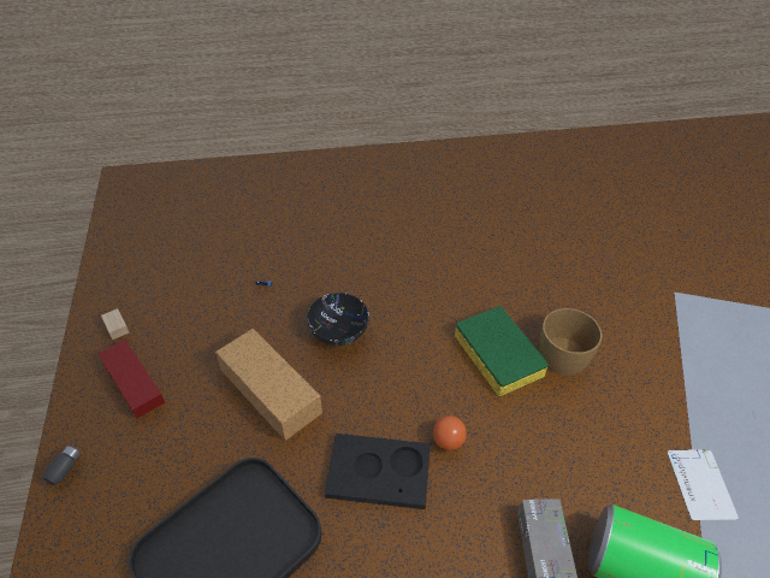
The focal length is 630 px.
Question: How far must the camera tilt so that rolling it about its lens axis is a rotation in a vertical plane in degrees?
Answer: 47

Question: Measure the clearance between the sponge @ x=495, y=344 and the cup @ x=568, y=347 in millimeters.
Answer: 5

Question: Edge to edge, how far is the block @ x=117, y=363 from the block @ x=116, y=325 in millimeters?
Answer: 27

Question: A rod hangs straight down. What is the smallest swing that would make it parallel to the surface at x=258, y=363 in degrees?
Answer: 90

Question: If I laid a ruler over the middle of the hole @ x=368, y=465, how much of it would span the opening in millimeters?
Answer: 33

